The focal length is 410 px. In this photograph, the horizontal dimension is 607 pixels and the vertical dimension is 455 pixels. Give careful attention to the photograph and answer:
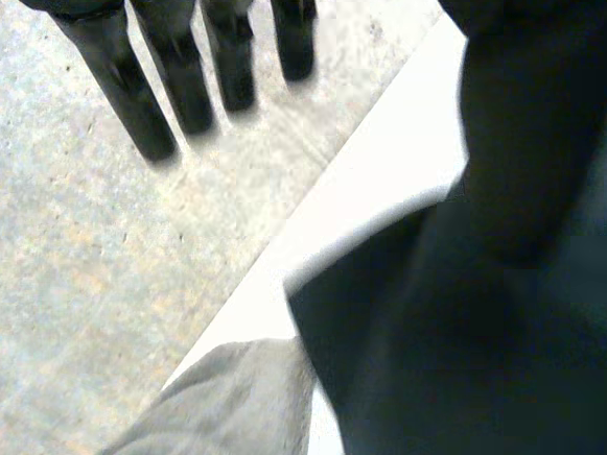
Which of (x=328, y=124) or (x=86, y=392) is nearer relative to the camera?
(x=86, y=392)

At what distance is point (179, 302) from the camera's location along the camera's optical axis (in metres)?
0.521

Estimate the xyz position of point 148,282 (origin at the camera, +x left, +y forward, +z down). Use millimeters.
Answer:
(190, 504, 67)

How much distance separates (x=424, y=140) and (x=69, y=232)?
1.323 feet

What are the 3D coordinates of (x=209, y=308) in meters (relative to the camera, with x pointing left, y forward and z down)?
(0.123, 0.536, 0.106)

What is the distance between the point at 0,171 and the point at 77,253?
11.6 centimetres

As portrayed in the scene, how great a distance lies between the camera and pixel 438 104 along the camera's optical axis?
441 millimetres

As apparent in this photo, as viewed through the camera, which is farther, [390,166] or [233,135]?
[233,135]

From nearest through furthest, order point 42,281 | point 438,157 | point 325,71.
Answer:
point 438,157 → point 42,281 → point 325,71

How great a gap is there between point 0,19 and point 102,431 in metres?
0.477

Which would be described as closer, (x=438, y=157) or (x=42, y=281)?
(x=438, y=157)

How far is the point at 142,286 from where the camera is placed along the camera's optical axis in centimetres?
50.1

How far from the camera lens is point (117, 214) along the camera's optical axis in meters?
0.486

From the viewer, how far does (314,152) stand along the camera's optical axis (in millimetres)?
588

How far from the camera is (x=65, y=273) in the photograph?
46.6cm

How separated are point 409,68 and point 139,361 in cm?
55.5

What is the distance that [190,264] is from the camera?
20.64 inches

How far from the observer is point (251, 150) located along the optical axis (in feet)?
1.802

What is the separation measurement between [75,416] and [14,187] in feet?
0.895

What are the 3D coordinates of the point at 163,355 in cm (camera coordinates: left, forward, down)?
(17.6, 51.6, 16.1)

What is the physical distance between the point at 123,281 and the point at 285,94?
1.058 feet

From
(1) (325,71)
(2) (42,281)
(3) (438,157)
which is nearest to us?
(3) (438,157)

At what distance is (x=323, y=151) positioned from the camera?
0.593 m
